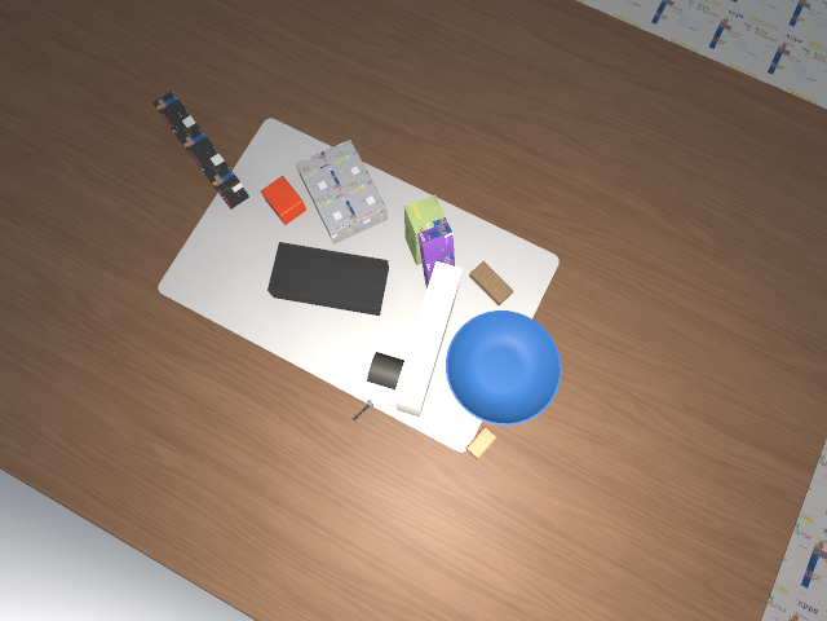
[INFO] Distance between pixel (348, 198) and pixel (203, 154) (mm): 235
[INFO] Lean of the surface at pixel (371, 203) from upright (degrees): 90
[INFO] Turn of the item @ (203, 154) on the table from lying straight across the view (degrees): 53
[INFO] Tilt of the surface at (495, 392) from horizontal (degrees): 2
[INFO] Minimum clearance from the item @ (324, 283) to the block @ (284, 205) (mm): 42
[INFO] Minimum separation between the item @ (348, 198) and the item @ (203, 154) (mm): 89
